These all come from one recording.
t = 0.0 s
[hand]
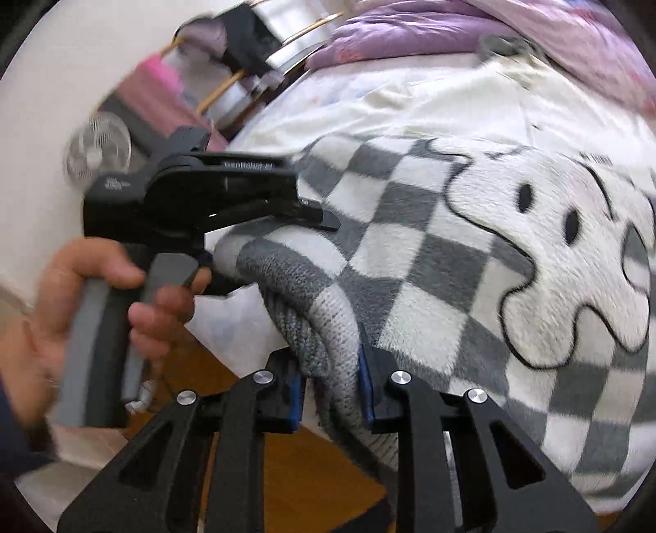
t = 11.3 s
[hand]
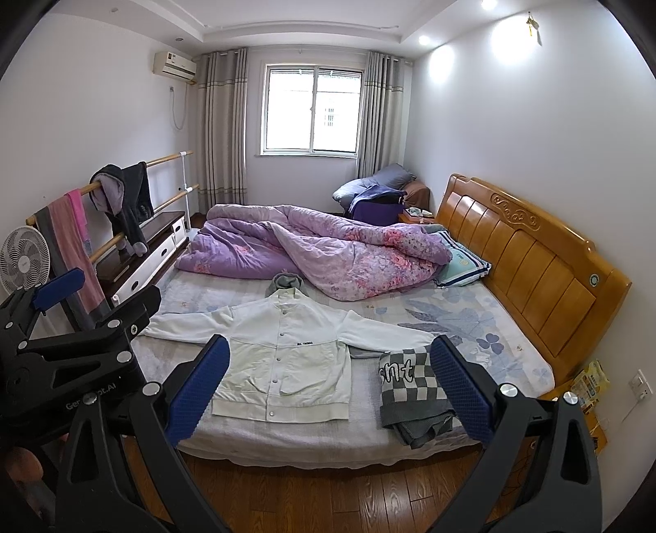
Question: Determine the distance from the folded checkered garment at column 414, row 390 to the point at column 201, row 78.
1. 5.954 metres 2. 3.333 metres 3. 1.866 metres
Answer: 2

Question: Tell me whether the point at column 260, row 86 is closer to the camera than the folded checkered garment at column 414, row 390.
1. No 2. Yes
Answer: 1

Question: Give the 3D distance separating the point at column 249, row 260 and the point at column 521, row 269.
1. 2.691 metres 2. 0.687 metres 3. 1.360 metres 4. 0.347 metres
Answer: 3

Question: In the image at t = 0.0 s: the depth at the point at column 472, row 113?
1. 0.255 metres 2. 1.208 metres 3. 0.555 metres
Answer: 1

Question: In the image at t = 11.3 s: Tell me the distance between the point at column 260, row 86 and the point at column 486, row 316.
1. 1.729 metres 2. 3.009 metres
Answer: 2

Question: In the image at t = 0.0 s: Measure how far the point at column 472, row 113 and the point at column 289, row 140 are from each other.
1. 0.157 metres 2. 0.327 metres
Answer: 2

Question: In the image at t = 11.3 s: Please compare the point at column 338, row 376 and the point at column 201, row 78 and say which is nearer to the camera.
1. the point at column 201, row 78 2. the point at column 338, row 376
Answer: 2

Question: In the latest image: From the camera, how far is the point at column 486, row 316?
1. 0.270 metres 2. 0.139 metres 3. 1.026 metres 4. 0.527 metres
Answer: 3

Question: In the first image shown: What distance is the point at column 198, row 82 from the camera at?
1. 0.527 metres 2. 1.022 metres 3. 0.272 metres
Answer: 2

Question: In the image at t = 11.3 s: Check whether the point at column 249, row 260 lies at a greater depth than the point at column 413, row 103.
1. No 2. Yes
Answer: 1

